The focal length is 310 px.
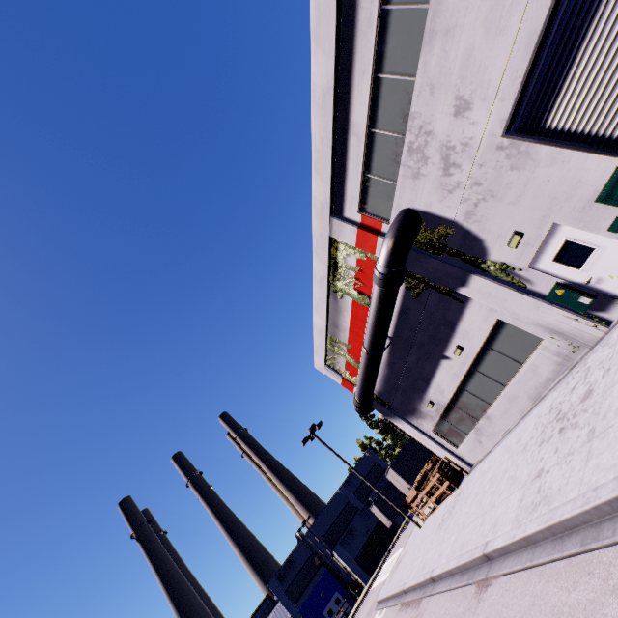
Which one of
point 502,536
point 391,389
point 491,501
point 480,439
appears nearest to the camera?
point 502,536

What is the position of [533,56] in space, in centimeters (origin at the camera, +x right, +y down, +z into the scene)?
(505, -568, 695)

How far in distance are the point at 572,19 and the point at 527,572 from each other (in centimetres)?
1114

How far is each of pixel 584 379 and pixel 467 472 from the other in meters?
11.3

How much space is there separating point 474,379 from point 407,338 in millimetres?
3211

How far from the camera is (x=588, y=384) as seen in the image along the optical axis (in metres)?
7.39

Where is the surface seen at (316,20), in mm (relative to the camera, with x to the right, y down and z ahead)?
(222, -8840, 9477)

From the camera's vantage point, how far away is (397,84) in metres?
9.25

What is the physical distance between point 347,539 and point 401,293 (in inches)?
1612

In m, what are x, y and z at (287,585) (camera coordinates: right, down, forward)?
(-3.04, 38.67, 43.19)

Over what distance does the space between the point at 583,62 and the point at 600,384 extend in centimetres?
704

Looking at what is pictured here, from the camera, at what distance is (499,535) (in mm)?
7109

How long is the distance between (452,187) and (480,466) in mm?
12103

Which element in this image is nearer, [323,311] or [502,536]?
[502,536]

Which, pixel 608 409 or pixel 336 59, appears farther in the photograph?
pixel 336 59

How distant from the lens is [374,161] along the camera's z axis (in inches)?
436

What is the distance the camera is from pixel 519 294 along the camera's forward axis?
32.1 ft

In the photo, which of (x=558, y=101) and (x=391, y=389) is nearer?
(x=558, y=101)

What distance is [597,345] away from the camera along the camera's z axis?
9.01 m

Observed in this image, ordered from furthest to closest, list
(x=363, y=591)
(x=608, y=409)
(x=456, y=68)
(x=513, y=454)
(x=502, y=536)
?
(x=363, y=591)
(x=513, y=454)
(x=456, y=68)
(x=502, y=536)
(x=608, y=409)

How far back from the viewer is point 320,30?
9547mm

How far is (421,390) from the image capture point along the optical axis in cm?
1594

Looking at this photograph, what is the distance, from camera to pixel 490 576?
23.0ft
